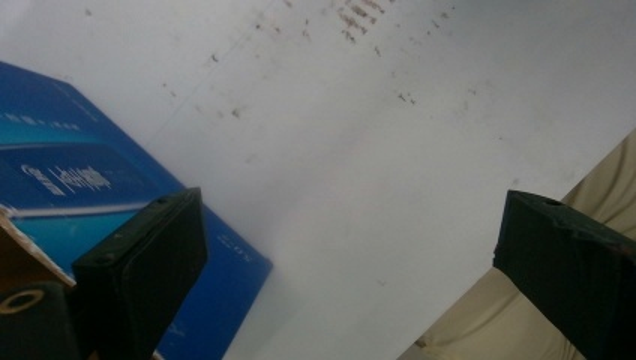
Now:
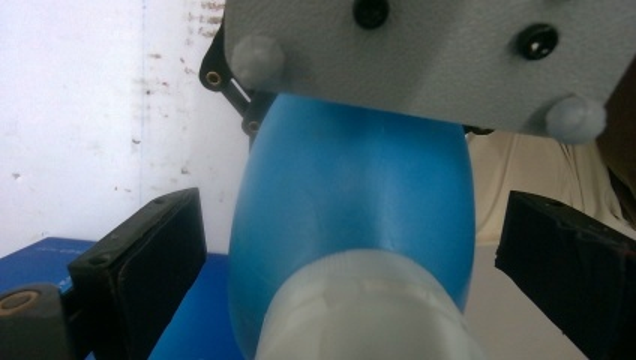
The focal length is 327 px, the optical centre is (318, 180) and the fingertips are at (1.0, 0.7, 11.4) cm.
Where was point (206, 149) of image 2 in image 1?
[270, 107]
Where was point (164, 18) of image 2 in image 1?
out of view
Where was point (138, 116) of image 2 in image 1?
[234, 39]
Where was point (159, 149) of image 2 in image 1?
[229, 79]
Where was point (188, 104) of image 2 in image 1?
[284, 60]
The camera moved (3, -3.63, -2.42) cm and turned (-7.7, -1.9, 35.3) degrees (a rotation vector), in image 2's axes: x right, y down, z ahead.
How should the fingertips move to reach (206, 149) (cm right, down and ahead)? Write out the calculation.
Same point in image 1: (270, 107)
Lens distortion: small
Corrected for the turn = (270, 107) rotated by (7.7, 1.9, -35.3) degrees = (232, 102)
Shift in y = 102 - 149 = -47 px
Pixels from centre = 102 - 180 = -78 px
Depth = (focal length * move down - pixels from centre * move ahead) / shift = (327 * (-3.63) - (-78) * (-2.42)) / (-47) = (-1187.01 - 188.76) / (-47) = -1375.77 / (-47) = 29.3 cm
Right of the camera = (x - centre x) * depth / focal length = (206 - 318) * 29.3 / 327 = -10.0 cm
Down from the camera = (y - centre y) * depth / focal length = (149 - 180) * 29.3 / 327 = -2.8 cm
Offset = (right, down, depth) - fingertips = (-10.0, -2.8, 29.3) - (1.0, 0.7, 11.4) = (-11.0, -3.5, 17.9) cm
Between the fingers? no
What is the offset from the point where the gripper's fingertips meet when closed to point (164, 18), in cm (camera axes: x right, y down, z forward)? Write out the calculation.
Same point in image 1: out of view, so can't triangulate
Depth ≈ 27.8 cm
Right of the camera ≈ -13.3 cm
Down from the camera ≈ -13.9 cm
Offset = (right, down, depth) - fingertips = (-13.3, -13.9, 27.8) - (1.0, 0.7, 11.4) = (-14.3, -14.6, 16.4) cm
Between the fingers? no
